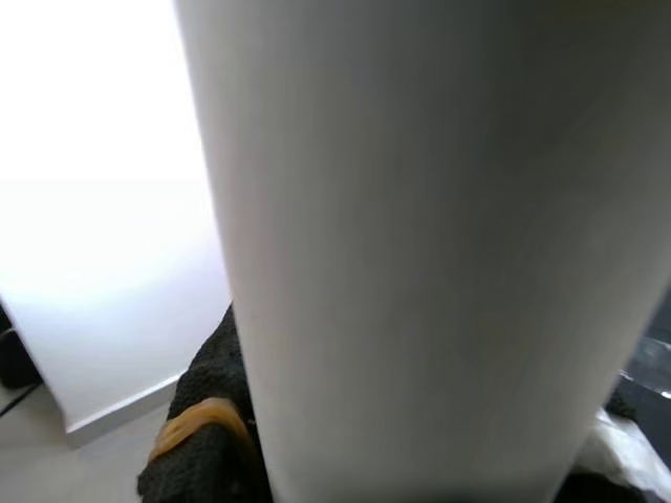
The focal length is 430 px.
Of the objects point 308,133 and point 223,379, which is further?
point 223,379

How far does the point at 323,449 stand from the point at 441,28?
5.8cm

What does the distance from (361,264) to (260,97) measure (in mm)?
24

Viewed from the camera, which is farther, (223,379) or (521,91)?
(223,379)

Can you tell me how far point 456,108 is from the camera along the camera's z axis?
4.8 cm

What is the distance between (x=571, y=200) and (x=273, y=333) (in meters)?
0.043

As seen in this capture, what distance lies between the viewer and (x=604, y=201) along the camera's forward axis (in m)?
0.051

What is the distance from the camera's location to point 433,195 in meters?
0.051

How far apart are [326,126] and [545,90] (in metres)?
0.025

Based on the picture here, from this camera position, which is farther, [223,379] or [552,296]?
[223,379]

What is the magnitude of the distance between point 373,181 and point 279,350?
0.093 ft

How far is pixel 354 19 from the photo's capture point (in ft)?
0.153

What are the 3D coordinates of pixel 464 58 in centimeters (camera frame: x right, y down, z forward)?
(1.5, -2.1, 4.6)

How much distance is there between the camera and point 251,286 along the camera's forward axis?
6.0 centimetres

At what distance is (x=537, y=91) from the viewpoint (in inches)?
1.85

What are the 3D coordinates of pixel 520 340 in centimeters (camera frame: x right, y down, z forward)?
(2.5, 1.2, 5.5)

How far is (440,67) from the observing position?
4.7 cm

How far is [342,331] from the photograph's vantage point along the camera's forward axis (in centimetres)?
5.7

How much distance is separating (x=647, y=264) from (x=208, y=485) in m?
0.071

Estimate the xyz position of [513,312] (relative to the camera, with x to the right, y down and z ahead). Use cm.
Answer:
(2.3, 0.9, 5.4)

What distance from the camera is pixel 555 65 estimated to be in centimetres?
4.6
